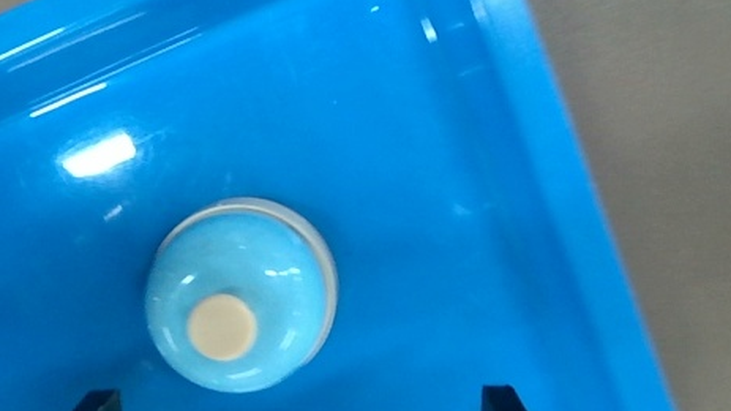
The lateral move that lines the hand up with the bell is 2.0cm left.
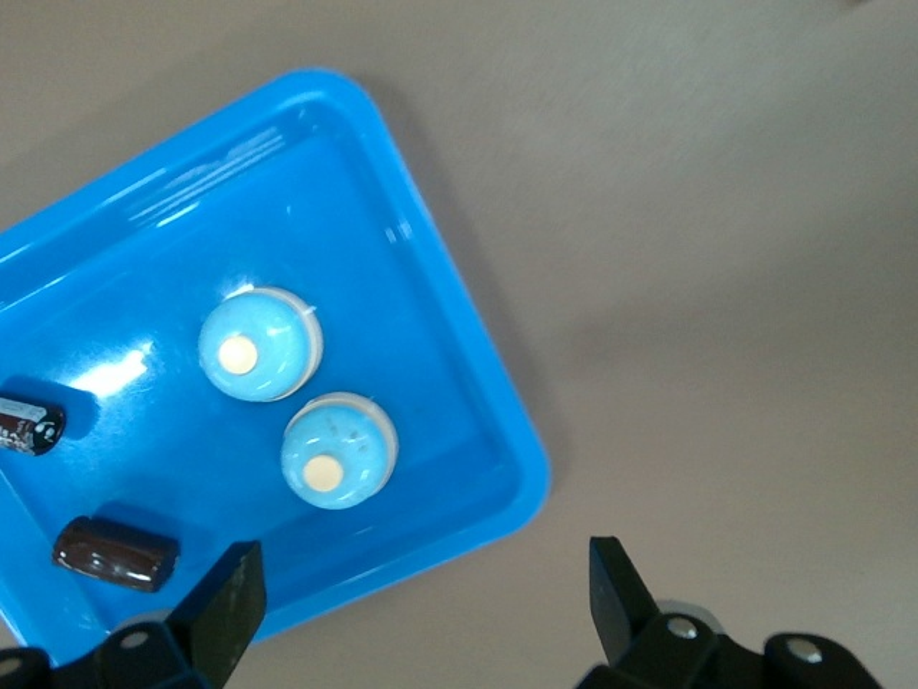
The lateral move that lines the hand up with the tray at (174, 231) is 14.9cm left.
